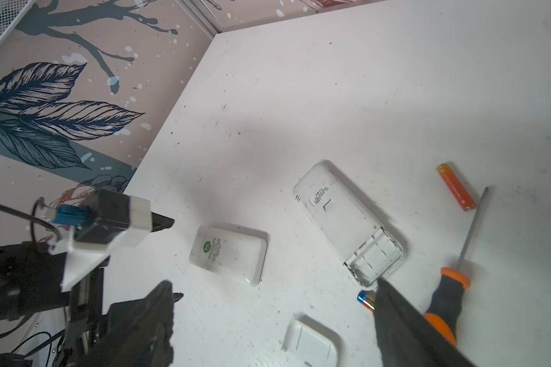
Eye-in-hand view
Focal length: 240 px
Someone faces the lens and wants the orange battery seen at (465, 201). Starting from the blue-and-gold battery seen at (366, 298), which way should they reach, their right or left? Left
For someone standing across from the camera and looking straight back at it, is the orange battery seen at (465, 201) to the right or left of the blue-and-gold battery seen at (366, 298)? Left
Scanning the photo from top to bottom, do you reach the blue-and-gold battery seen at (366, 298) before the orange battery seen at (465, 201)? No
